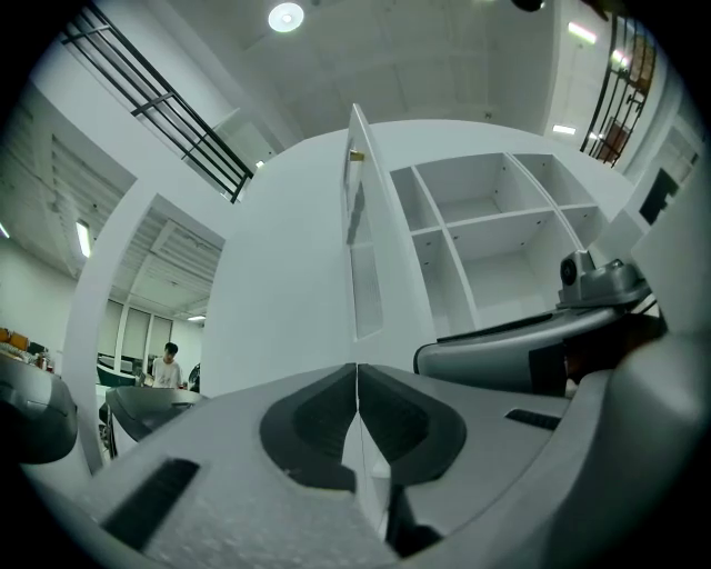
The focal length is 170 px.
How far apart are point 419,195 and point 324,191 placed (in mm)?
722

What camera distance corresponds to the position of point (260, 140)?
246.8 centimetres

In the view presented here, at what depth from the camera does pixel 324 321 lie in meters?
0.692

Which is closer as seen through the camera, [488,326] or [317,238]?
[488,326]

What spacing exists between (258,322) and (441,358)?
37.78 inches

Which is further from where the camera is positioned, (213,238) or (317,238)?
(213,238)

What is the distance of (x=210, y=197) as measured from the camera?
122.9 cm

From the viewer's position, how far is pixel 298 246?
92.1 centimetres

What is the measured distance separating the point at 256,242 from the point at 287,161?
121.5 cm

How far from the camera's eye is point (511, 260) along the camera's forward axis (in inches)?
20.31

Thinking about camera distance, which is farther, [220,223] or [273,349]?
[220,223]

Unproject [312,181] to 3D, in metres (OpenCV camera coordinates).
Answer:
(-0.331, -0.780, 1.167)

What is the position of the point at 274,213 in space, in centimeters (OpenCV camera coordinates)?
(-62.2, -52.9, 117.5)

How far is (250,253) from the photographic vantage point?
1.097m

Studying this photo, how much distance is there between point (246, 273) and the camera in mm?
1029

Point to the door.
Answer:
(367,245)

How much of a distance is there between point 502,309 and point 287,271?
38.91 inches

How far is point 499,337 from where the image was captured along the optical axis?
61mm
